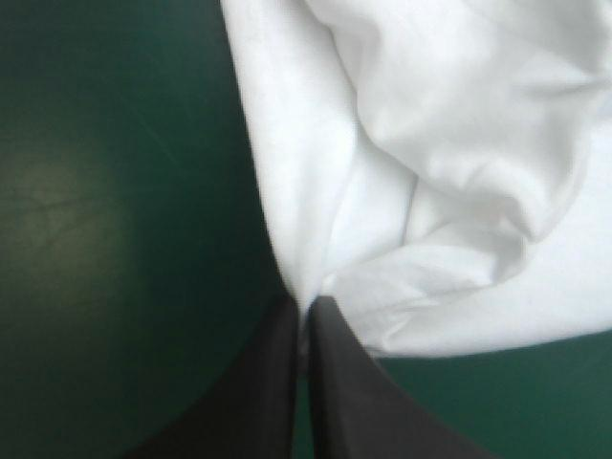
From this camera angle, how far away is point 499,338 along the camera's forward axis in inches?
5.73

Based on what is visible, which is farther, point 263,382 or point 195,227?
point 195,227

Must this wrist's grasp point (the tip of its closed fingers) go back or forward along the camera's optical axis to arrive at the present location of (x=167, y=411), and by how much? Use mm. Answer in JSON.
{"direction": "forward", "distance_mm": 32}

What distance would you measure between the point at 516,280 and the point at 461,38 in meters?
0.074

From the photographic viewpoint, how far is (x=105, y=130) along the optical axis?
0.436ft

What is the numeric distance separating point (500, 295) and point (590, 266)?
0.032m

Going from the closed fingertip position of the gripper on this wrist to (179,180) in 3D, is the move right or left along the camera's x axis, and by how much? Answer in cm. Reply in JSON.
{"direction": "left", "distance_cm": 3.7}

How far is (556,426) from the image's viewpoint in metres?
0.166

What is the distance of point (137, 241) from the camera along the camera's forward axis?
0.461 ft

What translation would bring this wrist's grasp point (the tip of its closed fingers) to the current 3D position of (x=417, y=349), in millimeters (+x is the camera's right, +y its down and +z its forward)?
(33, 12, 23)

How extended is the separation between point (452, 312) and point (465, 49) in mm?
77

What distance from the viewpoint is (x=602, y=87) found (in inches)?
5.43

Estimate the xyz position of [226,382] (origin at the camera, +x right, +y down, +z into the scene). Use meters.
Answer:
(-0.013, 0.029, 0.078)

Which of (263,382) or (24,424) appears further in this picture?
(24,424)

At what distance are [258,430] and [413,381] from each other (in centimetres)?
10.6

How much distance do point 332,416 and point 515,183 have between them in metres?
0.095

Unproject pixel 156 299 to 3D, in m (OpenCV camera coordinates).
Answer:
(-0.044, 0.029, 0.145)

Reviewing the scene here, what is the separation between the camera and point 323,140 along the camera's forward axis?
0.133m

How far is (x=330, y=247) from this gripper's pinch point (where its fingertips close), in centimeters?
2.6

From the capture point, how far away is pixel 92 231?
0.139 metres

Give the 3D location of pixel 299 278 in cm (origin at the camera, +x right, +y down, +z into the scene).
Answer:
(-0.1, 2.0, 12.7)

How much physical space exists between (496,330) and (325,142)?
0.253 feet

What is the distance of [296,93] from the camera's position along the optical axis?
0.131m

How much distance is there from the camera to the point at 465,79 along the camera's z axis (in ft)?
0.446
